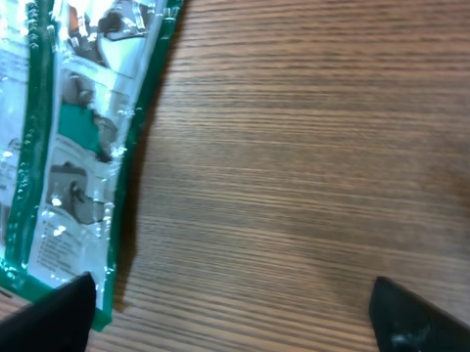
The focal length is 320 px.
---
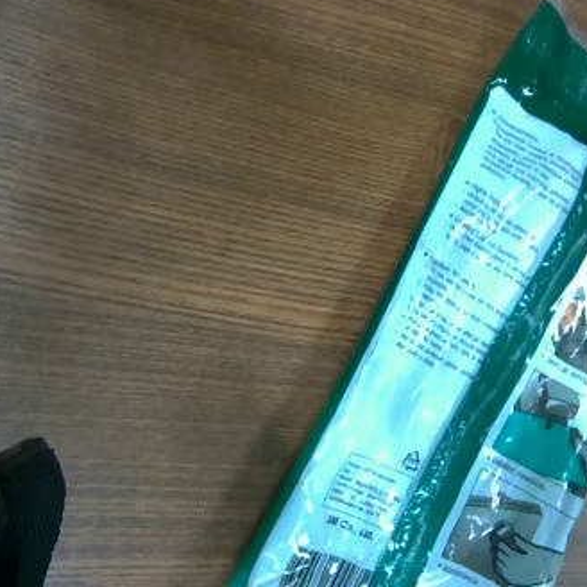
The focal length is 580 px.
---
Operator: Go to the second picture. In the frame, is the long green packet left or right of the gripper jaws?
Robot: right
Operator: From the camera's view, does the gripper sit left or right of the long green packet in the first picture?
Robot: right
